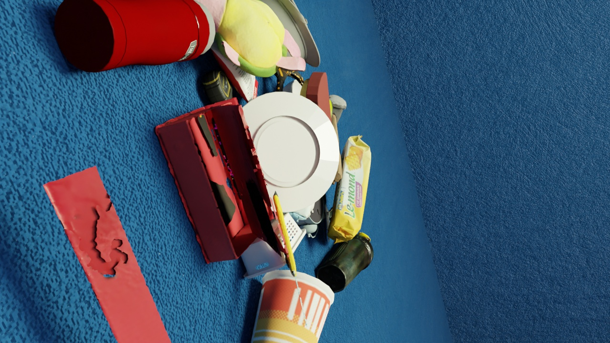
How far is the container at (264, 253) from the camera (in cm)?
73.4
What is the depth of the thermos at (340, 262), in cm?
106.4
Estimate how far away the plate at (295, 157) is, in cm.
75.0
